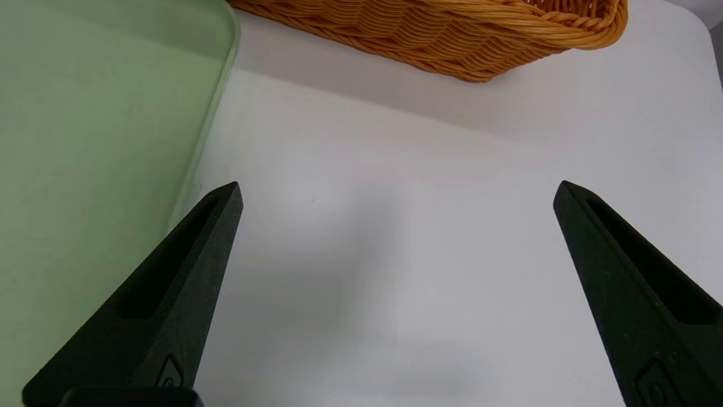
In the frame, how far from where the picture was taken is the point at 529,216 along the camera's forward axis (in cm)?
26.9

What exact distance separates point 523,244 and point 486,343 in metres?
0.070

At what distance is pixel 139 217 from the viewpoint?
0.212 metres

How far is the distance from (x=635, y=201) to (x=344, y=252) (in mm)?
221

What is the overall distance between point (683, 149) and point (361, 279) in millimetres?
292

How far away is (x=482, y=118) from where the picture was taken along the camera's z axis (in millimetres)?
290

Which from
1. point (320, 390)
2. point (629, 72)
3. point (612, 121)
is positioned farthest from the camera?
point (629, 72)

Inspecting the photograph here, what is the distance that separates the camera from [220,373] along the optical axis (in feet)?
0.639

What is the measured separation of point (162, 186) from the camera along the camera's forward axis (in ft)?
0.723

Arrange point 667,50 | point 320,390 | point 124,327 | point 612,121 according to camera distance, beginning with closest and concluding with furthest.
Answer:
point 124,327 < point 320,390 < point 612,121 < point 667,50

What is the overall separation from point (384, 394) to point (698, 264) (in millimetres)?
248

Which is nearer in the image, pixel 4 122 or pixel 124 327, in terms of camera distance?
pixel 124 327

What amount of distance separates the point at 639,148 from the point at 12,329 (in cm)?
41.1

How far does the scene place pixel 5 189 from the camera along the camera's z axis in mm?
202

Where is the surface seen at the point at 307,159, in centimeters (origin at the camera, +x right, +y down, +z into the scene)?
(-3.2, -2.6, 24.8)

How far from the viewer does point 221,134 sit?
0.241 meters

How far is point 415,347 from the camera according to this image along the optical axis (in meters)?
0.221

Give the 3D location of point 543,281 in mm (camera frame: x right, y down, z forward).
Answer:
(114, 49, 253)

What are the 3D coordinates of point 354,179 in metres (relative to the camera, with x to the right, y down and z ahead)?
(-0.004, -0.015, 0.250)

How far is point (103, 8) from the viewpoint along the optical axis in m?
0.250

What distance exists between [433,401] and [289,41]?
240 mm

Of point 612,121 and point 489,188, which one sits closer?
point 489,188

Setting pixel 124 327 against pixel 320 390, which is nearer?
pixel 124 327
